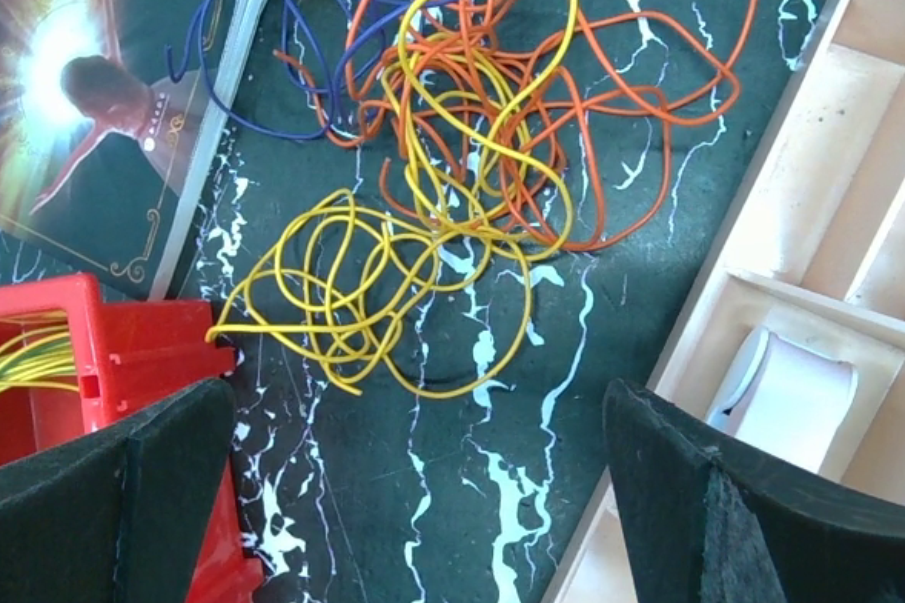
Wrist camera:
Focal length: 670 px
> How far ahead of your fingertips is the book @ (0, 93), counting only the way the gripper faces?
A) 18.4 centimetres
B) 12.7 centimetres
A
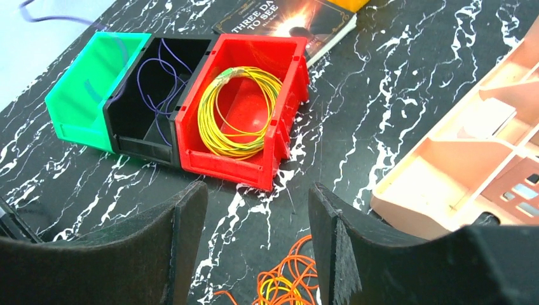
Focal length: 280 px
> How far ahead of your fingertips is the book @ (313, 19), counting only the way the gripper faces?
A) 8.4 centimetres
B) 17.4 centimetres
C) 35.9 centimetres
C
